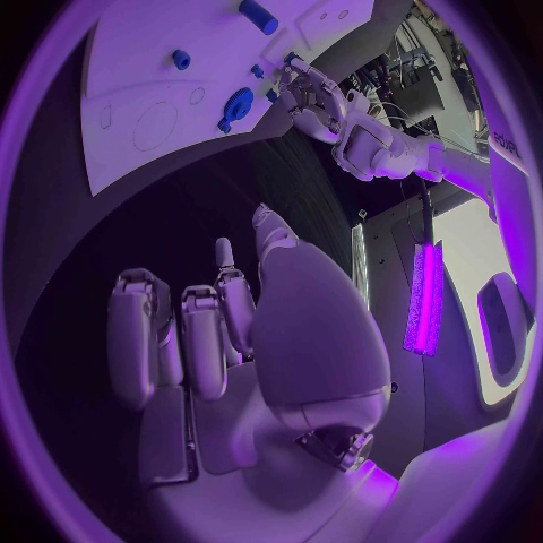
Query: Looking at this photo, what's the depth of pixel (x=391, y=218)?
Result: About 76.4 in.
Query: Estimate the distance that separates pixel (x=197, y=137) and pixel (x=173, y=140).
Result: About 2.2 in.
Query: Pixel (x=391, y=218) and pixel (x=189, y=149): distance?
Result: About 110.6 in.
Query: which is nearer, pixel (x=189, y=149) or pixel (x=183, y=125)
Result: Pixel (x=183, y=125).
Query: Could you estimate how far pixel (x=378, y=261) is from the camera?
Result: About 68.8 in.
